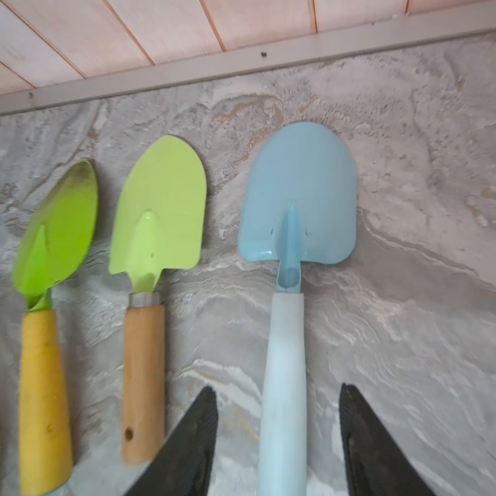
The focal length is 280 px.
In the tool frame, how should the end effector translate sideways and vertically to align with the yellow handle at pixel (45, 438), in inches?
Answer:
left by 5.5 inches / down by 3.2 inches
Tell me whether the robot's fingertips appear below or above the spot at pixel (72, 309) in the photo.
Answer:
below
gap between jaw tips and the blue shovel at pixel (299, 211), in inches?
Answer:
approx. 3.4 inches
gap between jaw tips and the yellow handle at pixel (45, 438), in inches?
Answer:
approx. 6.5 inches
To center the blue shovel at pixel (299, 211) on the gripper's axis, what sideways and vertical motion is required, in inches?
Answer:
right by 0.3 inches / up by 1.5 inches
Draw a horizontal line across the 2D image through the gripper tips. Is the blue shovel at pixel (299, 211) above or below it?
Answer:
above
